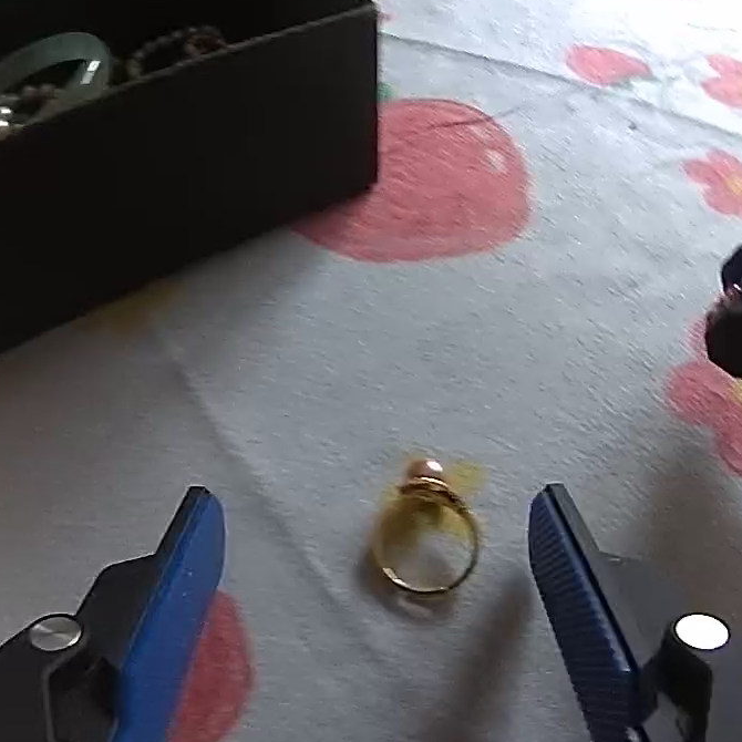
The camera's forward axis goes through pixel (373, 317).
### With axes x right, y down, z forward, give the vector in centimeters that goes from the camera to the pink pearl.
1.0, 4.1, 12.7

